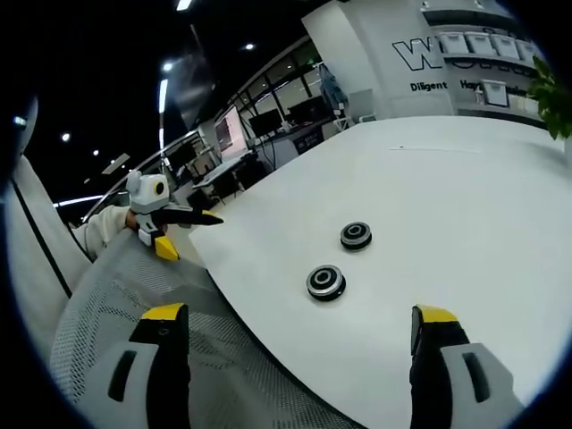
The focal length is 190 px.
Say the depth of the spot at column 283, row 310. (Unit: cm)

approx. 20.8 centimetres

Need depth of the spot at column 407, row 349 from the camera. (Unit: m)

approx. 0.114 metres

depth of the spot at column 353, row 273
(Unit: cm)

approx. 21.3 centimetres

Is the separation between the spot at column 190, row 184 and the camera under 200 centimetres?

no

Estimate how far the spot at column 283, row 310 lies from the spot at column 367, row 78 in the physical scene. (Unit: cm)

approx. 268.4 centimetres

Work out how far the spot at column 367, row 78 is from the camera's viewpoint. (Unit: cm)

approx. 181.0 centimetres

